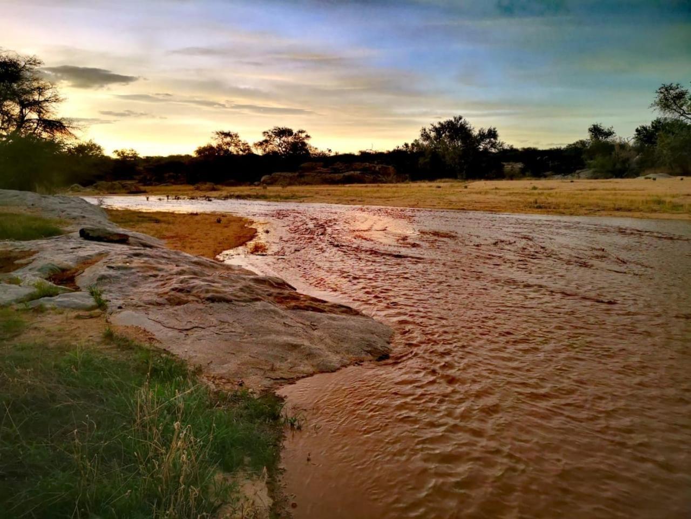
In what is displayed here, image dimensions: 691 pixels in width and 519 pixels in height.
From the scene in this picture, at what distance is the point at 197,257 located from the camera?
333 inches

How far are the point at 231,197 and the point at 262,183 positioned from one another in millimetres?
18290

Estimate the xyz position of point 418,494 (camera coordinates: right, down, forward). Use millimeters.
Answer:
(535, 1729, 3154)

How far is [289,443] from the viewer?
12.2 ft

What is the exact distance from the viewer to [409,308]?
23.7ft

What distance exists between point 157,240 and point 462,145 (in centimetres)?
5101

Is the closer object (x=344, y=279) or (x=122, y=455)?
(x=122, y=455)

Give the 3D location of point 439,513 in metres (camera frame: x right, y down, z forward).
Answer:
(0.66, 1.76, 2.98)

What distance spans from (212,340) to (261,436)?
5.55 ft

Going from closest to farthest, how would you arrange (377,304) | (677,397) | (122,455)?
(122,455), (677,397), (377,304)

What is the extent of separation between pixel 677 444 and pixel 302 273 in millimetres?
7436

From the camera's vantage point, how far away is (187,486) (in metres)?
2.62

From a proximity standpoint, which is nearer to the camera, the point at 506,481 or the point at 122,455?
the point at 122,455

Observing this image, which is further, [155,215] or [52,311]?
[155,215]

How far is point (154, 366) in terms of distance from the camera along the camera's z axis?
3.95 meters

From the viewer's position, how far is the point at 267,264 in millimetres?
10852

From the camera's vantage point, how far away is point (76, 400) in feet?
10.1

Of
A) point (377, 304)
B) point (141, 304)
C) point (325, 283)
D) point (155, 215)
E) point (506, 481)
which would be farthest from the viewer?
point (155, 215)

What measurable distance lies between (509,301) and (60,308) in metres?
6.72

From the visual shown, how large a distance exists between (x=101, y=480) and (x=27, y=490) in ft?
1.14

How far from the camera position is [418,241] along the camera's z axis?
1388 centimetres

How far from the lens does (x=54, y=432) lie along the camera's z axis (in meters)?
2.78

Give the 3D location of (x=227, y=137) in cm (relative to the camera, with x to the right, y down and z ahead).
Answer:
(-1983, -2037, 7162)
